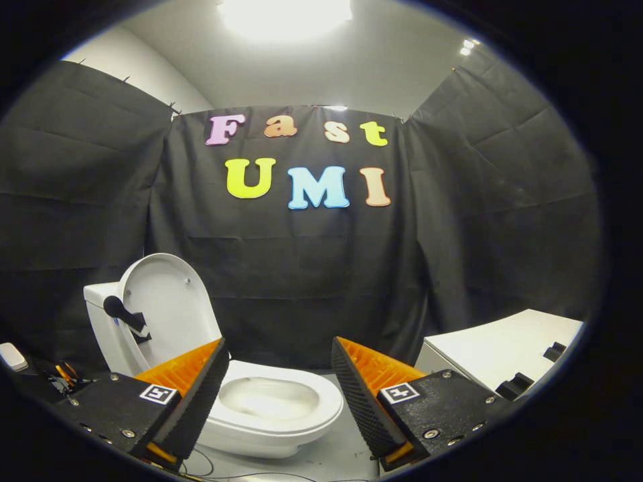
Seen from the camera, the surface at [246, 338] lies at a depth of 113.1 cm.
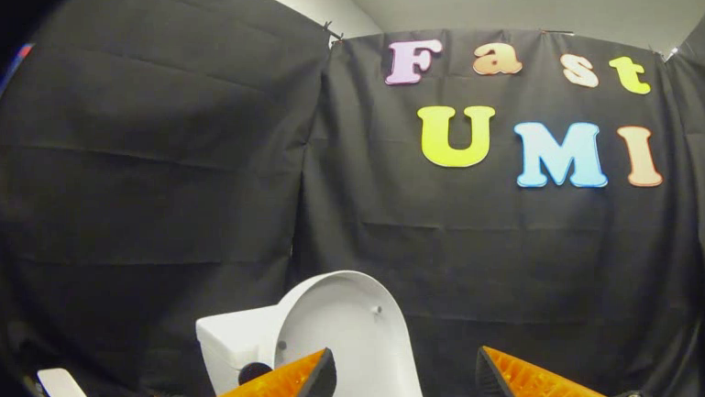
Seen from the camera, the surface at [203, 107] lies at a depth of 99.3 cm.
